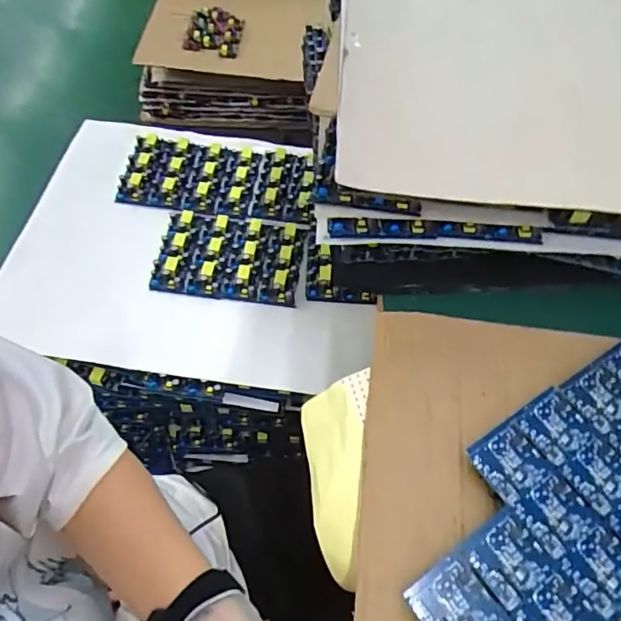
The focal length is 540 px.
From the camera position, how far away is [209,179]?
2.609ft

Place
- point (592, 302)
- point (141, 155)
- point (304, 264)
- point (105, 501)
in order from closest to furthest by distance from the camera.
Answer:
point (105, 501) → point (592, 302) → point (304, 264) → point (141, 155)

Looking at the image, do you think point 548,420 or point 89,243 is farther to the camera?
point 89,243

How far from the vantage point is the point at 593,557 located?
1.176ft

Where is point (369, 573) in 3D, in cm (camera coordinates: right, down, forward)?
(4.0, 17.7, 36.2)

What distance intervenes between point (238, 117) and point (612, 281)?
1036 mm

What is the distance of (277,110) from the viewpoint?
50.79 inches

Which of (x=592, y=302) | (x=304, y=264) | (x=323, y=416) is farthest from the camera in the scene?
(x=304, y=264)

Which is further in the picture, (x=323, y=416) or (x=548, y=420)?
(x=323, y=416)

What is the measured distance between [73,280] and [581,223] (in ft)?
2.04

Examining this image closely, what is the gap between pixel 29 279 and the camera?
738 mm

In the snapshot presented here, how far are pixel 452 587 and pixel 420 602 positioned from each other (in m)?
0.02

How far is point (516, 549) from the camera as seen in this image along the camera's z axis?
35.8 centimetres

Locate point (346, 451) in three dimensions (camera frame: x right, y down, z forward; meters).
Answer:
(0.029, 0.113, 0.432)

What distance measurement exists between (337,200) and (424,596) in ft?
1.01

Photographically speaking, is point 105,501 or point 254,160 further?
point 254,160

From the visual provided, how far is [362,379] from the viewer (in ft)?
1.49

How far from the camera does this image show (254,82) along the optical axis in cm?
117.7

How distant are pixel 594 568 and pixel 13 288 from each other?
2.400 ft

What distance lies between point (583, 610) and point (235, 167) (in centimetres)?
69.2

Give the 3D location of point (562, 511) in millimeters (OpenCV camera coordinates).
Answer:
(176, 140, 374)

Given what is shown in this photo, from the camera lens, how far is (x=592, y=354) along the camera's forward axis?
44.6cm

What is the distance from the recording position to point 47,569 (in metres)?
0.41
